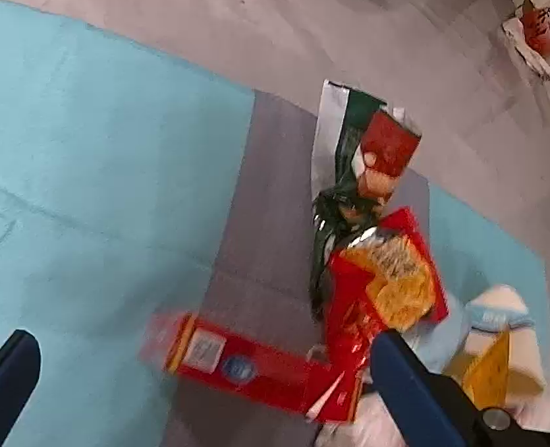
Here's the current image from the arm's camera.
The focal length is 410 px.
What is the depth value of the point at (139, 137) in m? Reply in plain English. Around 0.215 meters.
I want the one farther from the camera, the red carton at (246, 370) or the point at (259, 128). Reply in plain English. The point at (259, 128), it's more distant.
How far into the scene is the point at (30, 352), counting from the camera in m? Reply in plain English. Around 0.090 meters.
How much is the distance from the point at (387, 176) to the red carton at (246, 370) in m? Reply in plain English. approx 0.114 meters
Check the photo: how much farther is the point at (135, 33) than the point at (387, 176) in m? Reply in plain English. 0.447 meters.
Which is more close to camera, the point at (500, 182) or the point at (168, 350)? Reply in plain English. The point at (168, 350), I think.
